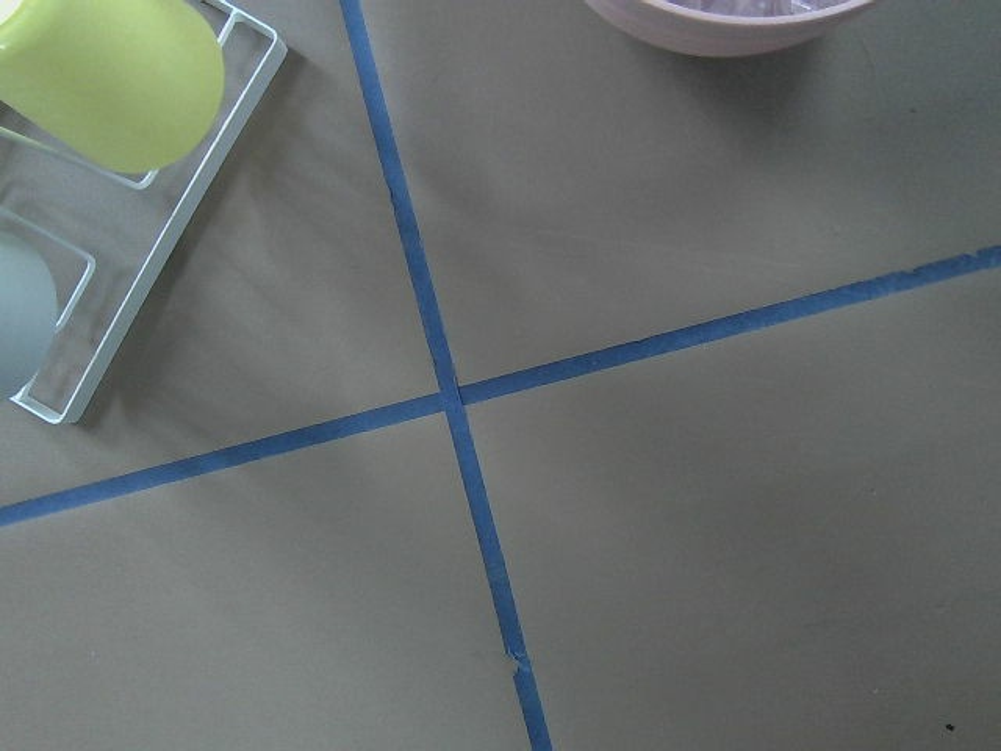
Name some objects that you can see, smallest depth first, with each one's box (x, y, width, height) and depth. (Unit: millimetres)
yellow-green cup: [0, 0, 225, 174]; 262 mm
pink bowl: [585, 0, 292, 56]; 286 mm
light gray cup: [0, 232, 58, 165]; 306 mm
white metal rack: [0, 0, 288, 424]; 372 mm

